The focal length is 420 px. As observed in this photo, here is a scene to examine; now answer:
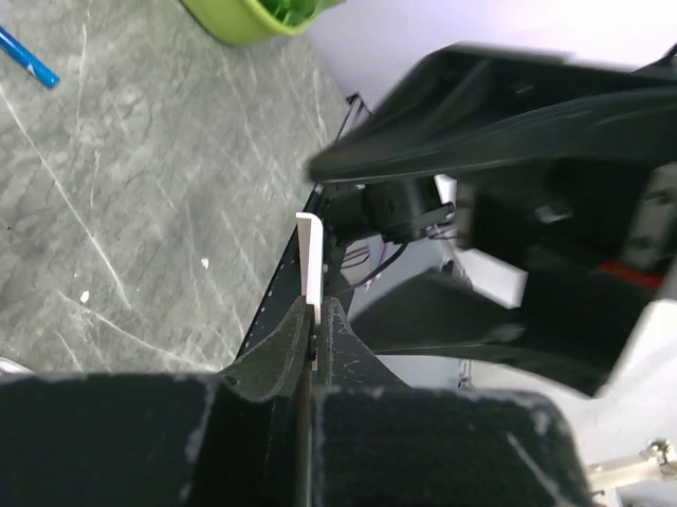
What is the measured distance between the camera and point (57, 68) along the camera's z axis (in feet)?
0.969

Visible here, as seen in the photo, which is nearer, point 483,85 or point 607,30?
point 483,85

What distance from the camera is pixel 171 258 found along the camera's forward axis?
34.0 cm

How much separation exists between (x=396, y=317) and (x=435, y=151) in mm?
96

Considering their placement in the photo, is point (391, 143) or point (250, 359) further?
point (391, 143)

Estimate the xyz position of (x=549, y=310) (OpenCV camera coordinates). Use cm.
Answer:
(10.0, 2.5, 19.4)

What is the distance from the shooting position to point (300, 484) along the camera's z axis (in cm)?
7.7

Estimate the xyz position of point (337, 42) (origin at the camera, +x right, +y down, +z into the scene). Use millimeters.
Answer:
(1, -340, 655)

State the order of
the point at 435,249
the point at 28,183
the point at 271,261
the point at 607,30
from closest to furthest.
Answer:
the point at 28,183 < the point at 271,261 < the point at 607,30 < the point at 435,249

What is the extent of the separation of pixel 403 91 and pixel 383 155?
3.6cm

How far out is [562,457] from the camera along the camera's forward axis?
0.102 feet

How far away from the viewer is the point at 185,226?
358 mm

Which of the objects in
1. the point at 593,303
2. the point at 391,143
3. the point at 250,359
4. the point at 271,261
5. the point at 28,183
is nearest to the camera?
the point at 250,359

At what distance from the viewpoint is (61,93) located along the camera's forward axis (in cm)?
29.4

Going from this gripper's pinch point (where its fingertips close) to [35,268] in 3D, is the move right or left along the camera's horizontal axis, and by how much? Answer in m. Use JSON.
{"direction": "left", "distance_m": 0.182}

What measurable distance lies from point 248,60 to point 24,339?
1.240 ft

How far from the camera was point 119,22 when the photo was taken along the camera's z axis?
0.348 metres

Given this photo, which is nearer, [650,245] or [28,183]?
[650,245]

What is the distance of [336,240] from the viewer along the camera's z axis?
52.9cm

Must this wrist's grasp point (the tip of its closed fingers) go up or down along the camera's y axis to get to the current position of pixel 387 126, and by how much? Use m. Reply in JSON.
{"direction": "up", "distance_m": 0.065}

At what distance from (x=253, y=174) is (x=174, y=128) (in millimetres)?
98

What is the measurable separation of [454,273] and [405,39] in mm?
464

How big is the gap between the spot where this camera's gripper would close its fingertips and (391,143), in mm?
62

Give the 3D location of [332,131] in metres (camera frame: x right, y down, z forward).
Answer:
(-0.007, -0.187, 0.620)

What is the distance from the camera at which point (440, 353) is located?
0.192 meters

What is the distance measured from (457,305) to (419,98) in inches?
4.00

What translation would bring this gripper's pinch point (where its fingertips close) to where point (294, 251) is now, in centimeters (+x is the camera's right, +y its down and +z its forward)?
(-4.3, -2.3, 32.5)
